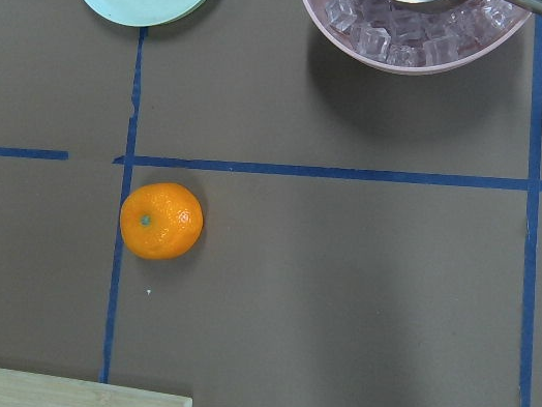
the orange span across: 7.3 centimetres
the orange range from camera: 43.5 centimetres
